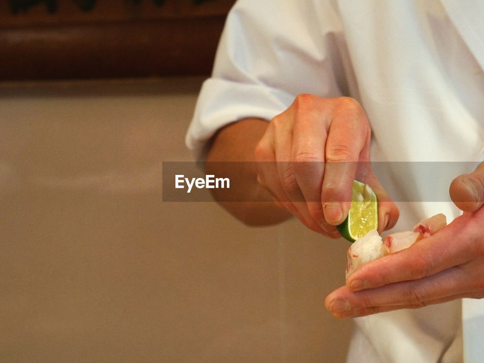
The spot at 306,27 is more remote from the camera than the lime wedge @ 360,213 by 15.1 centimetres.
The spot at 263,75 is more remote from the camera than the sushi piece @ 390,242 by 21.3 centimetres.
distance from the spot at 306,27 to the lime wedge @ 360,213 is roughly 22.2 centimetres
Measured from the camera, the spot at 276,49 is 68.2 centimetres away.
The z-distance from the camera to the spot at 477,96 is 59.9 centimetres.
